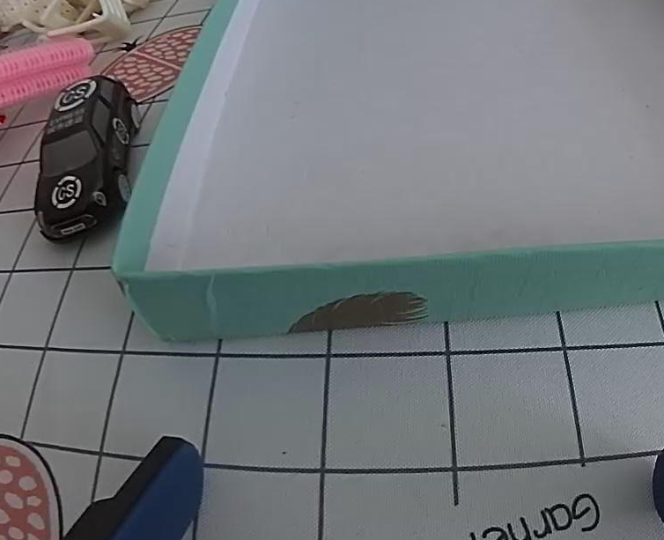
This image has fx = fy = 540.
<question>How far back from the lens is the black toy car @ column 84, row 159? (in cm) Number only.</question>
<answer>16.5</answer>
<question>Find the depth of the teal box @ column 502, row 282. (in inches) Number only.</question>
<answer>4.7</answer>
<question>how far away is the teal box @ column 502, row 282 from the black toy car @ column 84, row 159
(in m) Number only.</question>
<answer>0.137</answer>
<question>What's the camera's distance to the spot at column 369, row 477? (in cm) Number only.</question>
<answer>11.3</answer>
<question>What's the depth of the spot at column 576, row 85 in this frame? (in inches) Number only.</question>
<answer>7.3</answer>
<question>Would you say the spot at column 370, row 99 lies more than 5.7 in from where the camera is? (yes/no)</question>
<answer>yes</answer>
